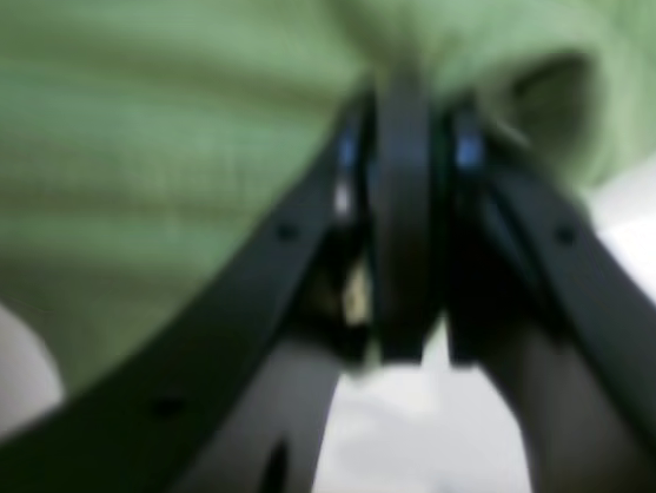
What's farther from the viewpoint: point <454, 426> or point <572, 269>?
Point <454, 426>, it's more distant.
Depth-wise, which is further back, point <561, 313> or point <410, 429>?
Point <410, 429> is further away.
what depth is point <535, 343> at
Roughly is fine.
Point <535, 343> sits about 8 centimetres away.
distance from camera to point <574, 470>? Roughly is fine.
Approximately 7 centimetres.
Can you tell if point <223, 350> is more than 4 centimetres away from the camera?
Yes.
